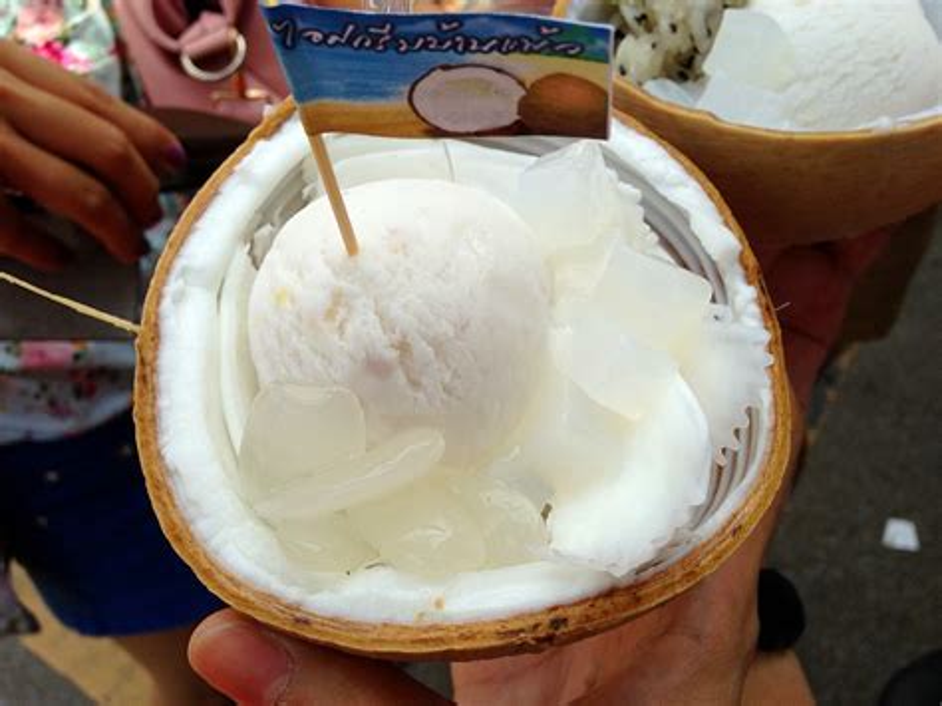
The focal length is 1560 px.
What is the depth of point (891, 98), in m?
0.383
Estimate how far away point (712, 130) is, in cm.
36.5
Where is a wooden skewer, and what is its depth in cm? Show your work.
Position in the image: (334, 193)
Edge pixels: (305, 126), (354, 255)
Apparent size = sqrt((354 - 305)^2 + (255 - 126)^2) = 138 px
Real size ≈ 2.5 cm
Distance from the camera = focal length * real size / apparent size = 1560 * 2.5 / 138 = 28.3 cm
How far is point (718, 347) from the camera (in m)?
0.303
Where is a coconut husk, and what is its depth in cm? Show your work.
Position in the image: (440, 633)
Edge pixels: (142, 448), (726, 555)
Apparent size = sqrt((726 - 142)^2 + (555 - 448)^2) = 594 px
Real size ≈ 10.7 cm
Distance from the camera = focal length * real size / apparent size = 1560 * 10.7 / 594 = 28.1 cm
